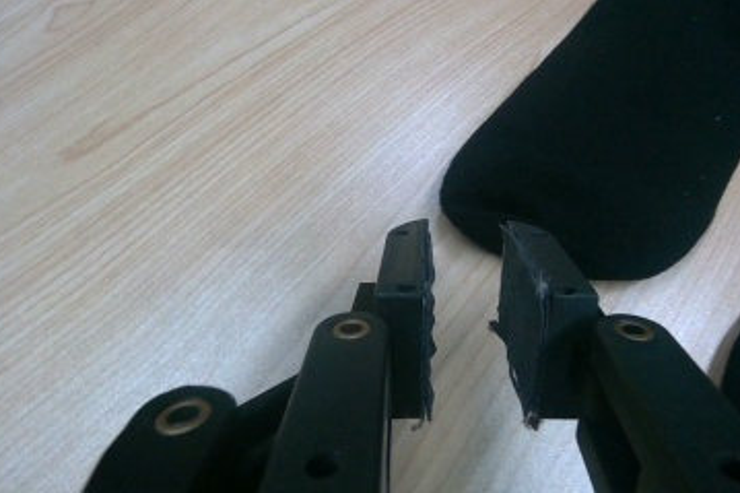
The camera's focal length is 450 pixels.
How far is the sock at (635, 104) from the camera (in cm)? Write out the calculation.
Actual size ≈ 7.9 cm
Opposite edges: (557, 50), (731, 172)
Size in pixels = sqrt((731 - 557)^2 + (172 - 50)^2) = 213 px
Depth = focal length * actual size / size in pixels = 450 * 7.9 / 213 = 16.7 cm
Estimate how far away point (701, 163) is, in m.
0.16
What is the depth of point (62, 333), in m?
0.13
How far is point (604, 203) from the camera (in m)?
0.15
